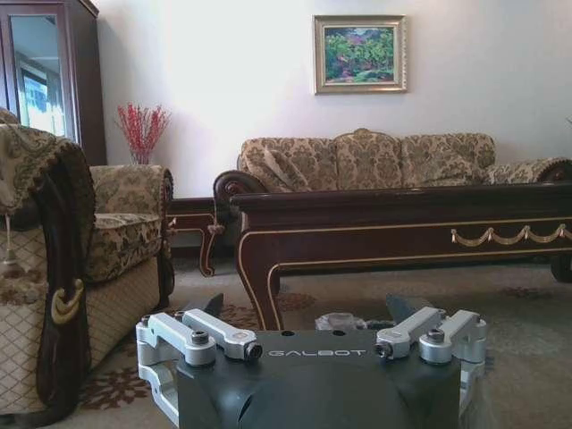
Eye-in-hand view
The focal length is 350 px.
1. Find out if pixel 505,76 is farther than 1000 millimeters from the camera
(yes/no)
Yes
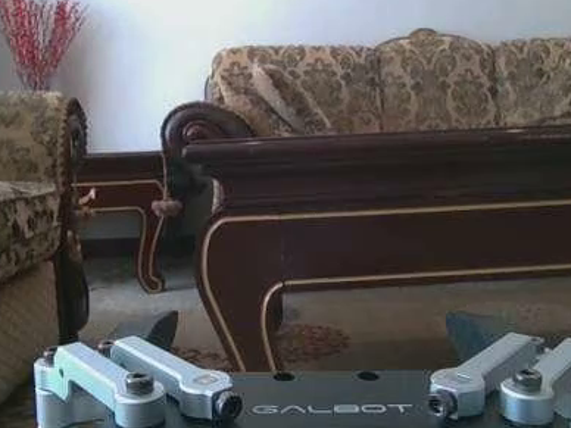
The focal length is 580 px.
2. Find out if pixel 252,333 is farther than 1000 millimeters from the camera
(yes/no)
No
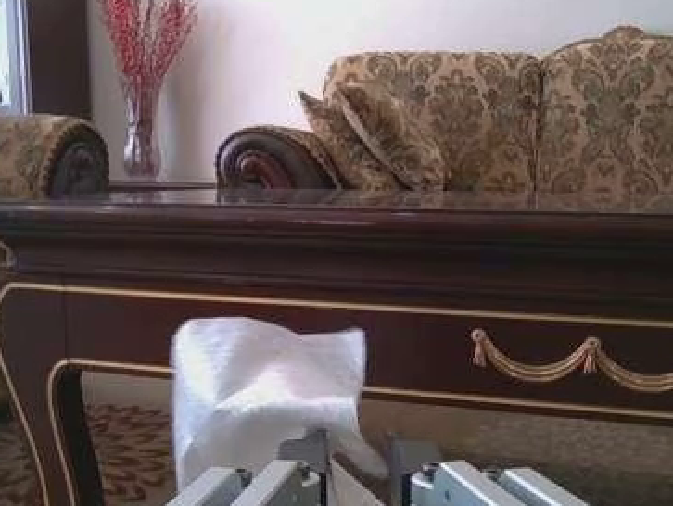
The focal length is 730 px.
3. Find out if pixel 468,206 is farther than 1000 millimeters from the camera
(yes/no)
No
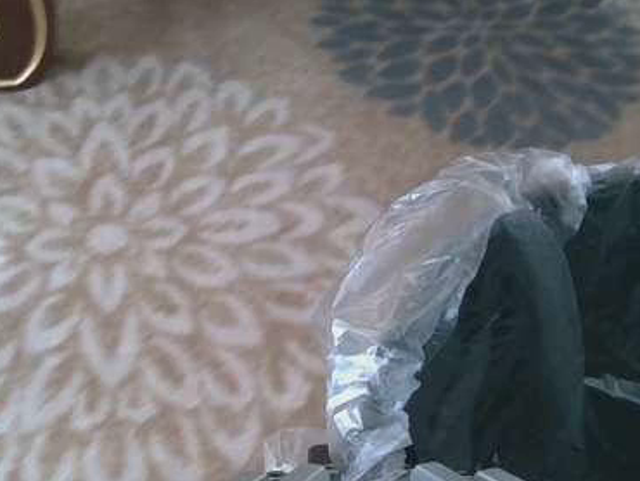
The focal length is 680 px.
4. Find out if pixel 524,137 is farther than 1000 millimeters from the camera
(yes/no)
No
